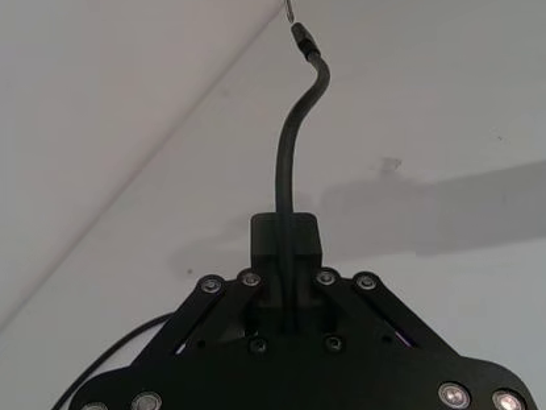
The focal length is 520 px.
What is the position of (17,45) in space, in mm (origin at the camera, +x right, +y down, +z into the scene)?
(-239, -149, 478)

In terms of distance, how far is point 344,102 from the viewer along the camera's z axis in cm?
50.2

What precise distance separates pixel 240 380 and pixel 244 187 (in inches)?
14.77

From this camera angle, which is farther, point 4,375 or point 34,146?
point 34,146

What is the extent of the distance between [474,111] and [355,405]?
36.0 cm

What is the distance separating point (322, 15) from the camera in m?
0.670

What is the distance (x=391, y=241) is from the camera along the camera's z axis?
1.160 feet

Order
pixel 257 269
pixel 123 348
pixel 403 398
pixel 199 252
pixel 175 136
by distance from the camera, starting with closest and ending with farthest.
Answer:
pixel 403 398 < pixel 257 269 < pixel 123 348 < pixel 199 252 < pixel 175 136

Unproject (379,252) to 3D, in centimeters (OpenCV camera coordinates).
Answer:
(7.2, 3.2, 35.2)

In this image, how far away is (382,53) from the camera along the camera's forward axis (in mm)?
536

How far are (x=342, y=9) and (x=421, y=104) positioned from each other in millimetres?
269

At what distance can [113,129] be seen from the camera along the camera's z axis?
571mm

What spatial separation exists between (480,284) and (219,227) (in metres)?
0.225

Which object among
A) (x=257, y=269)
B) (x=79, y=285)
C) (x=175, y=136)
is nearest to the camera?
(x=257, y=269)

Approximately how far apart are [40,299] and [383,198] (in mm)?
339

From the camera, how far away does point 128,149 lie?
1.933 ft

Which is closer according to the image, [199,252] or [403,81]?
[199,252]

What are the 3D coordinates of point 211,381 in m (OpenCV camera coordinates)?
(-0.012, 0.035, 0.104)

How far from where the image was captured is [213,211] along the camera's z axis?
0.470 metres

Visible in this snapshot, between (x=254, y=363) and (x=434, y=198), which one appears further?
(x=434, y=198)

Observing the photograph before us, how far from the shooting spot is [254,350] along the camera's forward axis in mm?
112

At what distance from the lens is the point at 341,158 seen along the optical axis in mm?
442

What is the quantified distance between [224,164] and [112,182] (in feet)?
0.475
